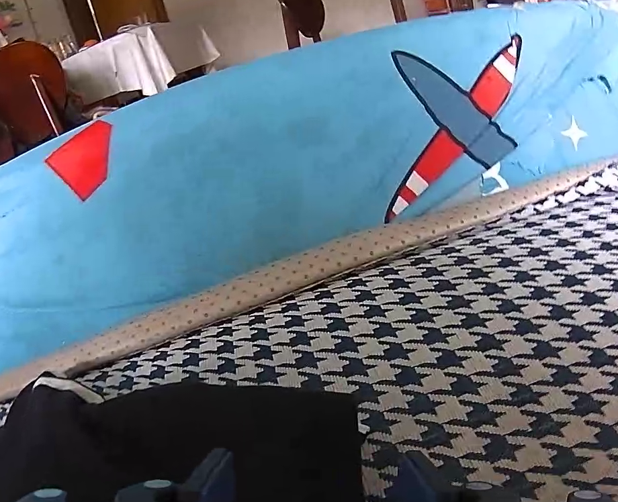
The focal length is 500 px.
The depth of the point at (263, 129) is 38.5 cm.
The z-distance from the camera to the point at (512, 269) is 31.6 cm.
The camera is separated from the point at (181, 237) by 38.3 cm.
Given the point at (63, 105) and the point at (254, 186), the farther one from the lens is the point at (63, 105).
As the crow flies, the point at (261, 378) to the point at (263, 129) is 19.6 cm.
